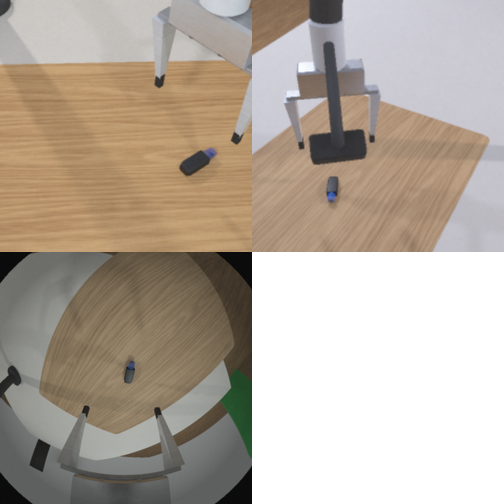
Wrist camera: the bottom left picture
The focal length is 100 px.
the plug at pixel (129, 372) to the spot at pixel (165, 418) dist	26.1 cm
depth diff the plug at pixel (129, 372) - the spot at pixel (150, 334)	3.3 cm
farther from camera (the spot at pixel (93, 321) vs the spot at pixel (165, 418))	The spot at pixel (165, 418)
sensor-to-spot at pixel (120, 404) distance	27.8 cm
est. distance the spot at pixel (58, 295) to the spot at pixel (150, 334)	21.3 cm
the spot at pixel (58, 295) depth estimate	11.0 cm
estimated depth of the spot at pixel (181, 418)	35.2 cm
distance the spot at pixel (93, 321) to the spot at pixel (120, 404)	22.6 cm
